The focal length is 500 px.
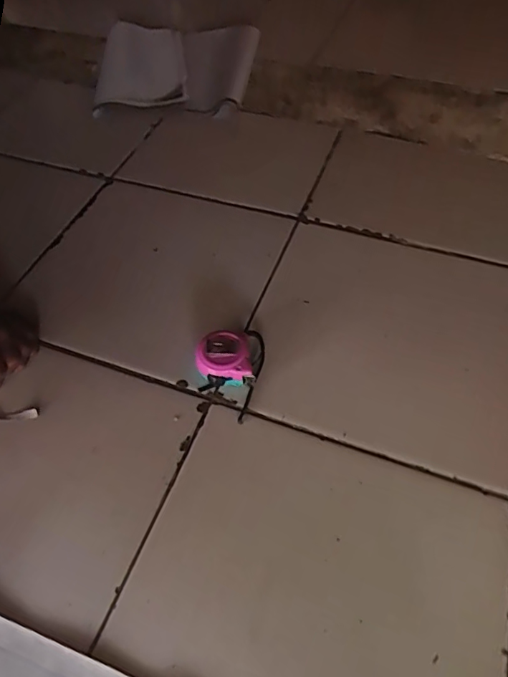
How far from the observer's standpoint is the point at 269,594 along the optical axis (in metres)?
0.417

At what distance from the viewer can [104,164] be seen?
82.5 cm

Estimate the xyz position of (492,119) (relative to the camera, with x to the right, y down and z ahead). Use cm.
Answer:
(37.4, -34.3, 78.3)

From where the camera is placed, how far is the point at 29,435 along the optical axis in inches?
19.49

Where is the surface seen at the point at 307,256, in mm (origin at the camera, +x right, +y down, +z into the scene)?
(69, -106, 641)

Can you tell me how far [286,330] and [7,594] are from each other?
36.4 cm

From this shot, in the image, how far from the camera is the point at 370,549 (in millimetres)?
431

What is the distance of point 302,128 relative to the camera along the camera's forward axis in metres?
0.805

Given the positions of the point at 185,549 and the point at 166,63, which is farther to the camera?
the point at 166,63

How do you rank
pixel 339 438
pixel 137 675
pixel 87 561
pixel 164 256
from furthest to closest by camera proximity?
pixel 164 256 > pixel 339 438 > pixel 87 561 > pixel 137 675

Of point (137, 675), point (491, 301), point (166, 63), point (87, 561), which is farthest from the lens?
point (166, 63)

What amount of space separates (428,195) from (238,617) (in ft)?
2.255

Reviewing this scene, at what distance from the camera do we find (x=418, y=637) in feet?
1.284

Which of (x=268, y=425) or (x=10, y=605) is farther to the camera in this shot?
(x=268, y=425)

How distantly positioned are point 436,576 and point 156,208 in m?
0.562

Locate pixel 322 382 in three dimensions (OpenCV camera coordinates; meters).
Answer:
(0.073, 0.046, 0.528)

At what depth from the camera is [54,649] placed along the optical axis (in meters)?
0.385

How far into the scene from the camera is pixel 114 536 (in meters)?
0.444

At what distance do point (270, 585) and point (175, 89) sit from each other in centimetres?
80.8

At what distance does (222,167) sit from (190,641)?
2.152ft

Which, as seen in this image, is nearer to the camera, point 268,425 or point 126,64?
point 268,425

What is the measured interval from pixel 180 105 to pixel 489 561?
79.2 centimetres

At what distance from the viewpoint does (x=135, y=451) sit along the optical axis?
48.7 cm
